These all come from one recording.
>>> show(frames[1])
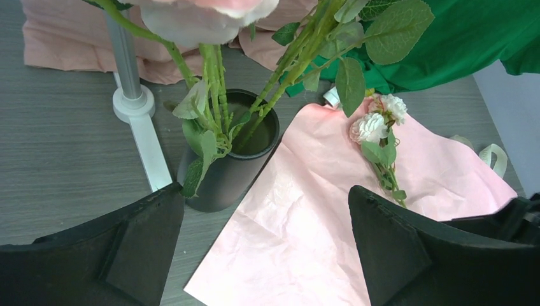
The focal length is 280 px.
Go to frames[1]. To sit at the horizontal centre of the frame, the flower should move left.
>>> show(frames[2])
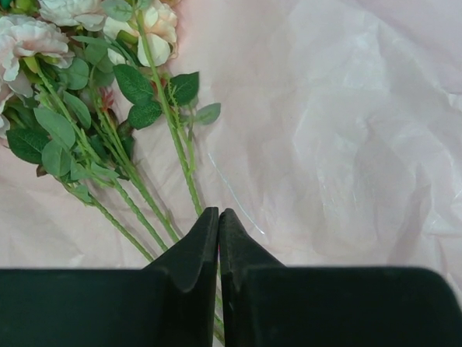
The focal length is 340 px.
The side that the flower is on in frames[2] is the left.
